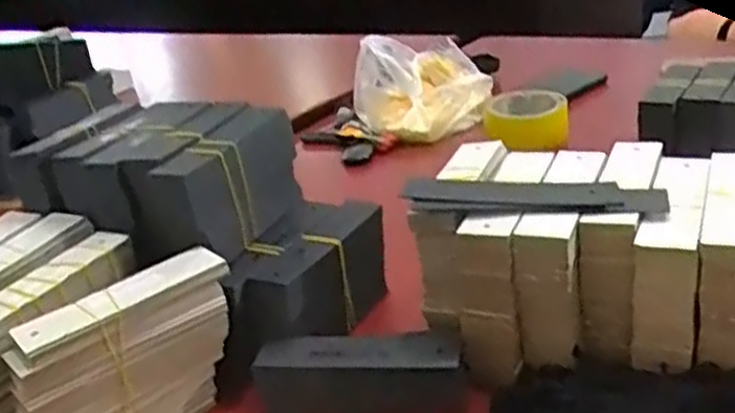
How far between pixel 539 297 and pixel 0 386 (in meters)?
0.315

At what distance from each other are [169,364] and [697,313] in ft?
1.026

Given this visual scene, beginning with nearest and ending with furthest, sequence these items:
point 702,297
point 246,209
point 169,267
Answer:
point 702,297 < point 169,267 < point 246,209

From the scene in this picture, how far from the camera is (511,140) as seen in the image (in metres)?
0.896

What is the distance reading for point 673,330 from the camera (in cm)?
43.9

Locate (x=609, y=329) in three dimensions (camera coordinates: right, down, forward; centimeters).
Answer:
(15.2, 7.7, 47.9)

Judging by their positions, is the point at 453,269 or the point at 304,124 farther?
the point at 304,124

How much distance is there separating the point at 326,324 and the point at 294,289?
0.053 meters

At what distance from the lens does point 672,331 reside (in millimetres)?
440

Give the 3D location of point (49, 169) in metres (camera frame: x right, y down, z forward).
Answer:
(-0.236, -0.028, 0.567)

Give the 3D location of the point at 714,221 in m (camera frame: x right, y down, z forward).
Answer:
(0.192, 0.008, 0.423)

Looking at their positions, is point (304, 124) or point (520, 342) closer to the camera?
point (520, 342)

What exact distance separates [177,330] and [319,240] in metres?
0.121

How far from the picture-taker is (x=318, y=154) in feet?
3.249

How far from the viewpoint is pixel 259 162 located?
0.557 metres

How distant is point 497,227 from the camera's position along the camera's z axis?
460mm

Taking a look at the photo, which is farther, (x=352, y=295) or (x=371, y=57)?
(x=371, y=57)

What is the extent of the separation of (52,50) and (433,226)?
747 millimetres

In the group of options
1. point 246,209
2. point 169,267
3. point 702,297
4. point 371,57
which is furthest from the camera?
point 371,57

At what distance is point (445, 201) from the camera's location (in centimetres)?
48.7

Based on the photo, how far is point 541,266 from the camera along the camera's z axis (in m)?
0.446

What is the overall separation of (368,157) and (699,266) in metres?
0.539

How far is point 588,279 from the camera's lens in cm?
46.6
